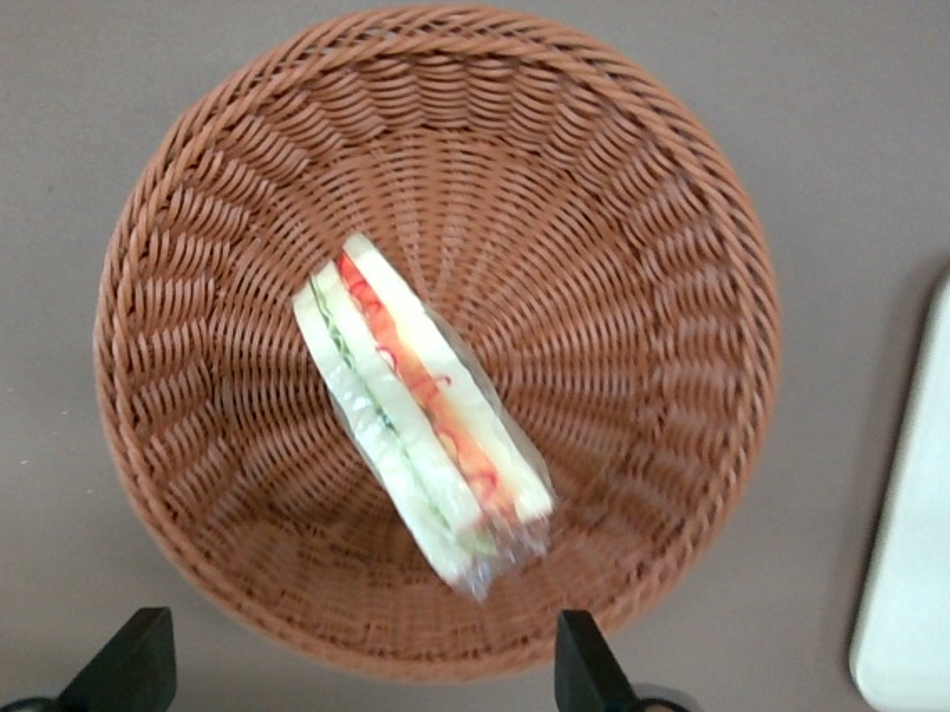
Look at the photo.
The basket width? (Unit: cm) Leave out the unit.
28.6
